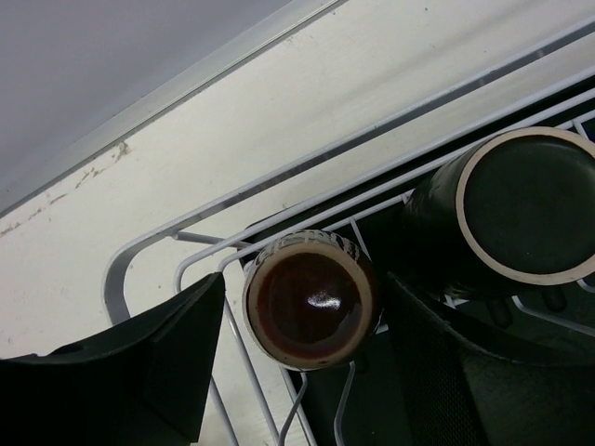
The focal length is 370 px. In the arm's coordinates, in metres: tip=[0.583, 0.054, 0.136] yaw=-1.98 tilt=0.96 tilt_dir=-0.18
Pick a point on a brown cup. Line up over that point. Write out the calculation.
Brown cup: pixel (310, 298)
Spot straight below the gripper: (301, 272)
Gap right in the picture ~ 0.008 m
Gap up in the picture ~ -0.009 m
Picture right, in the arm's axes = (cos(yaw), sin(yaw)) = (cos(-1.98), sin(-1.98)) = (-0.398, -0.917)
Picture up, in the arm's axes = (-sin(yaw), cos(yaw)) = (0.917, -0.398)
Move = gap right * picture right + gap up * picture up = 0.008 * (-0.398, -0.917) + (-0.009) * (0.917, -0.398) = (-0.011, -0.004) m
Target = tip + move = (0.583, 0.054) + (-0.011, -0.004) = (0.572, 0.050) m
Distance to move = sqrt((-0.011)**2 + (-0.004)**2) = 0.012 m
Lined up before moving (within 0.02 m)? 0.012 < 0.02, so yes
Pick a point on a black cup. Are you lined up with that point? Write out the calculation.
Black cup: pixel (516, 205)
Spot straight below the gripper: (301, 272)
Gap right in the picture ~ 0.075 m
Gap up in the picture ~ 0.023 m
Picture right, in the arm's axes = (cos(yaw), sin(yaw)) = (cos(-1.98), sin(-1.98)) = (-0.398, -0.917)
Picture up, in the arm's axes = (-sin(yaw), cos(yaw)) = (0.917, -0.398)
Move = gap right * picture right + gap up * picture up = 0.075 * (-0.398, -0.917) + 0.023 * (0.917, -0.398) = (-0.009, -0.078) m
Target = tip + move = (0.583, 0.054) + (-0.009, -0.078) = (0.574, -0.024) m
Distance to move = sqrt((-0.009)**2 + (-0.078)**2) = 0.079 m
Lined up (within 0.02 m)? 0.079 >= 0.02, so no
